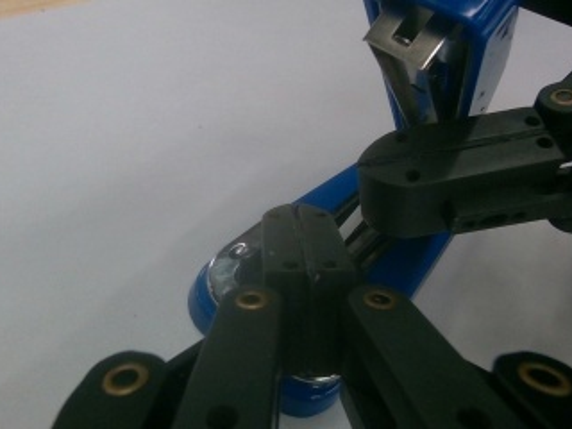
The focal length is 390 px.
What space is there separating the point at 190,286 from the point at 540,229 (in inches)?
6.54

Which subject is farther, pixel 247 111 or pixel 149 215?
pixel 247 111

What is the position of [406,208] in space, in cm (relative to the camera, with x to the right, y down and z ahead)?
(2.7, -0.1, 8.9)

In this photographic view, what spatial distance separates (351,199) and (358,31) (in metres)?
0.213

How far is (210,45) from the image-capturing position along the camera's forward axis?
0.793 feet

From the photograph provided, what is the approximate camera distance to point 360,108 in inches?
9.05

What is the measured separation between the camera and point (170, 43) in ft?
0.768

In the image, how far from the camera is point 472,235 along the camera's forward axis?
180 mm

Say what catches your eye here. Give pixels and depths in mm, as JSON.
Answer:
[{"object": "metal staple channel", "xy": [413, 54], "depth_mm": 82}]

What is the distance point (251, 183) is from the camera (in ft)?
0.562

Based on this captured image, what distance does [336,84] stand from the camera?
242 millimetres

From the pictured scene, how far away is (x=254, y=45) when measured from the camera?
25.3 centimetres

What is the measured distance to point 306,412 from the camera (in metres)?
0.112

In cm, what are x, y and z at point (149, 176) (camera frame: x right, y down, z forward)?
(-5.8, -1.6, 16.1)

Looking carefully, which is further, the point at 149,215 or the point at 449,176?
the point at 149,215

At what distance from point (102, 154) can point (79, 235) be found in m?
0.044

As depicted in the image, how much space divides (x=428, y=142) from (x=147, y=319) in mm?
97

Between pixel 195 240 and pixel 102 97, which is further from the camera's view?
pixel 102 97
